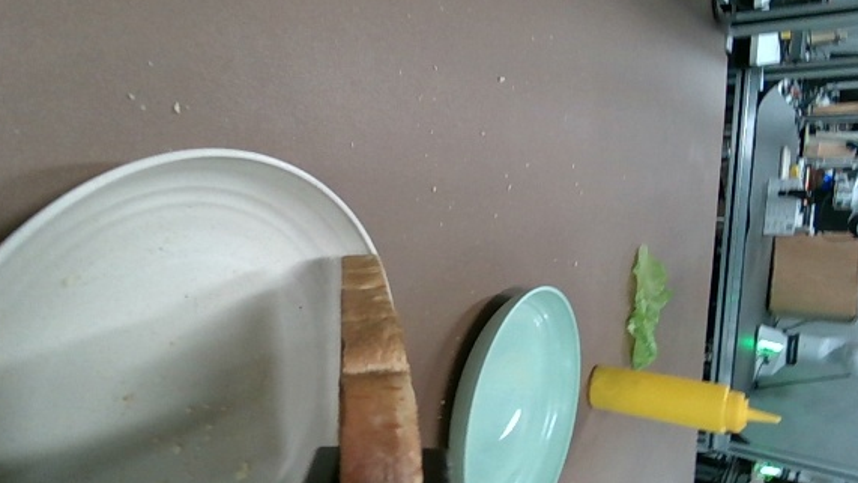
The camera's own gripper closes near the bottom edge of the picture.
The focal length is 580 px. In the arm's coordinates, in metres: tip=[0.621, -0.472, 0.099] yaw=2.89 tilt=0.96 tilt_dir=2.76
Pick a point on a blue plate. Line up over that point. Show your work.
Blue plate: at (519, 393)
Spot straight below the gripper: (176, 398)
Gap right in the picture ≈ 0.309 m
Gap up in the picture ≈ -0.113 m
Picture right, in the arm's axes = (cos(yaw), sin(yaw)) = (cos(2.89), sin(2.89)) = (-0.969, 0.249)
Picture up, in the arm's axes = (-sin(yaw), cos(yaw)) = (-0.249, -0.969)
Move = gap right × picture right + gap up × picture up = 0.309 × (-0.969, 0.249) + (-0.113) × (-0.249, -0.969) = (-0.271, 0.186) m
New position = tip + move = (0.621, -0.472) + (-0.271, 0.186) = (0.350, -0.286) m
Distance to move = √((-0.271)² + 0.186²) = 0.329 m
Lined up already (within 0.02 m)? 0.329 ≥ 0.02, so no
